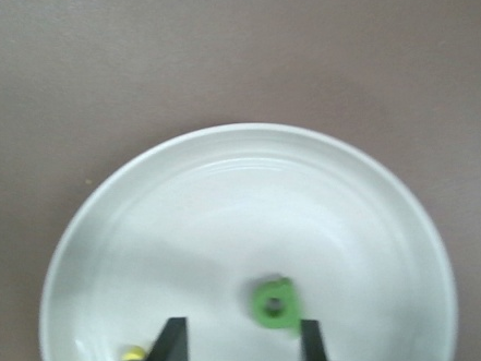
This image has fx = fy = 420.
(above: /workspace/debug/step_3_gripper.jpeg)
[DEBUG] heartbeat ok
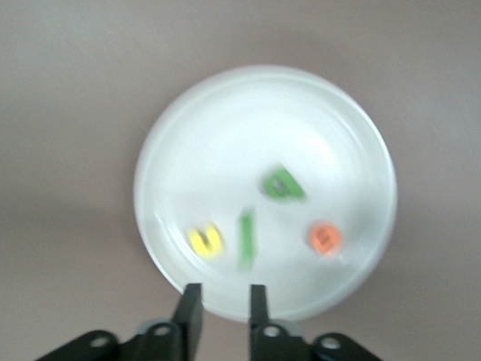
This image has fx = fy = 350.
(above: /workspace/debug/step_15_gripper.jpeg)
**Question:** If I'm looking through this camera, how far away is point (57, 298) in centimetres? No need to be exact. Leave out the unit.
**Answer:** 31

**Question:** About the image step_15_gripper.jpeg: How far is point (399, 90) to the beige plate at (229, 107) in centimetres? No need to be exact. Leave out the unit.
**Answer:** 14

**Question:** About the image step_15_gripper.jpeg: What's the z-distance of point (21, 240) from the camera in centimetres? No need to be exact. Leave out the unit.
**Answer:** 30

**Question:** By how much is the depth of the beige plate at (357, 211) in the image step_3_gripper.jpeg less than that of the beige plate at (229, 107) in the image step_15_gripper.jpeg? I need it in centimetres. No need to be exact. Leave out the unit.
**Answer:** 6

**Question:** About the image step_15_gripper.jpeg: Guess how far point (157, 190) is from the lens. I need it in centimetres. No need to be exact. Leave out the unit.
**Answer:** 28

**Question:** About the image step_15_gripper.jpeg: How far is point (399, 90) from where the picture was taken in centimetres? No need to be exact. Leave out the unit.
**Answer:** 28

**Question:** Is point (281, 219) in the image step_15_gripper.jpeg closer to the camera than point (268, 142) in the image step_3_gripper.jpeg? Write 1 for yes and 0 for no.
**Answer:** 0

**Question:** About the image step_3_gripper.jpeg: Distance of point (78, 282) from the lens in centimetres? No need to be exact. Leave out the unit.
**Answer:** 21

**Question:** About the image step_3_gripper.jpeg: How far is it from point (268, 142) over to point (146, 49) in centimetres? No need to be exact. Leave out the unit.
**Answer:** 8

